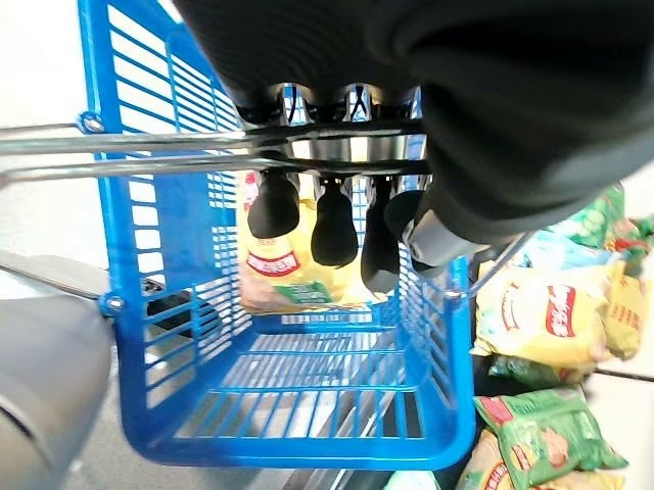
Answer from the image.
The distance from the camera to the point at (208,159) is 121 millimeters.
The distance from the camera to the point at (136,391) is 229 millimeters.
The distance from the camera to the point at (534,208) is 64 millimeters.
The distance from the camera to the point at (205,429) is 268 millimeters.
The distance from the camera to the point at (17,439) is 133 millimeters.
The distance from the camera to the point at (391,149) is 108 millimeters.
